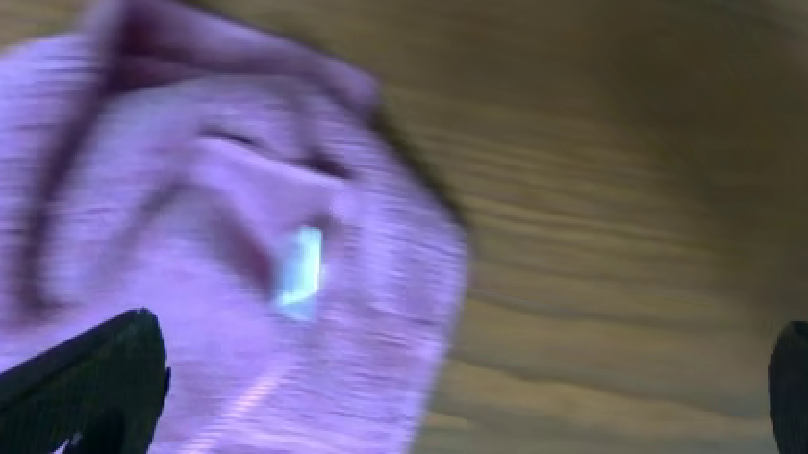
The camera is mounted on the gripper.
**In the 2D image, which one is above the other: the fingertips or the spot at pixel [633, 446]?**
the fingertips

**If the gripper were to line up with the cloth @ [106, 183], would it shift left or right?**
left

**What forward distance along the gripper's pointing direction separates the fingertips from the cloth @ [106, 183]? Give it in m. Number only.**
0.112

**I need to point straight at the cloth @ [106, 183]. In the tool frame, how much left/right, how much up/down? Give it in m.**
0.121 to the left, 0.030 down

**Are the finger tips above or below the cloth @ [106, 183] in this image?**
below

